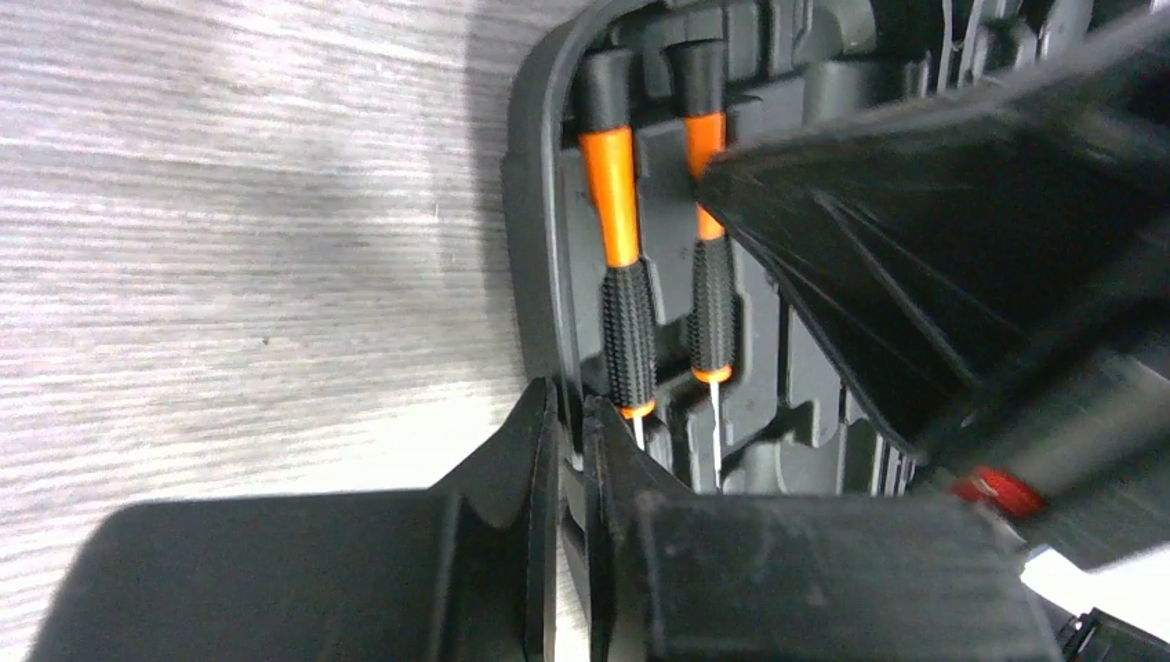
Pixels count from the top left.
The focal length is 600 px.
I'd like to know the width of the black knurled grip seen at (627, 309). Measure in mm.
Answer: 12 mm
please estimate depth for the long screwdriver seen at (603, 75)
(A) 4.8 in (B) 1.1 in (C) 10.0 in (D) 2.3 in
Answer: A
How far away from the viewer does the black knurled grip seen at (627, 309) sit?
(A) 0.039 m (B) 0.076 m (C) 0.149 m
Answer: C
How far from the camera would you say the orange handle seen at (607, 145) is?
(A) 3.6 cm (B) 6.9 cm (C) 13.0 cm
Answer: C
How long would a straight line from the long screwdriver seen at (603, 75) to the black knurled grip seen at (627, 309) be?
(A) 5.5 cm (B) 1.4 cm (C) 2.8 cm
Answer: A
